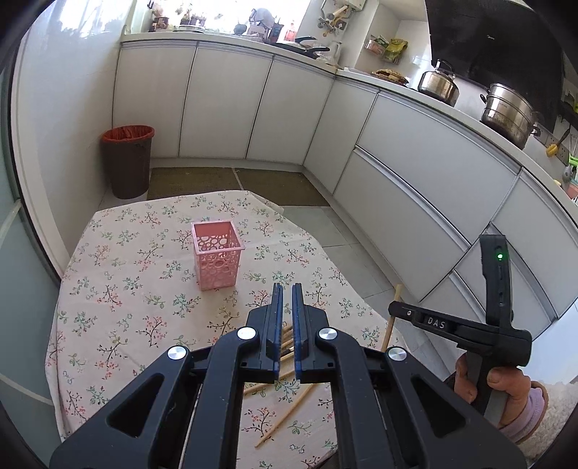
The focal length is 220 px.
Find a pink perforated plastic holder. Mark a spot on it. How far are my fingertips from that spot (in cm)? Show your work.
Where the fingertips would meet: pixel (288, 293), depth ≈ 13.1 cm
Pink perforated plastic holder: pixel (211, 274), depth ≈ 35.1 cm
Forward = object depth - fingertip depth = 35.1 - 13.1 = 22.0 cm
Right of the fingertips ≈ -12.7 cm
Down from the fingertips ≈ 2.9 cm
Straight-line distance = √(forward² + right² + down²) = √(22.0² + (-12.7)² + 2.9²) = 25.6 cm
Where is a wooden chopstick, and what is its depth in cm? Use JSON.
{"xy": [307, 390], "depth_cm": 28.5}
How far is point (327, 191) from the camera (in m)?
1.290
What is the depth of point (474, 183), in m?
0.531
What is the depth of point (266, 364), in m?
0.066
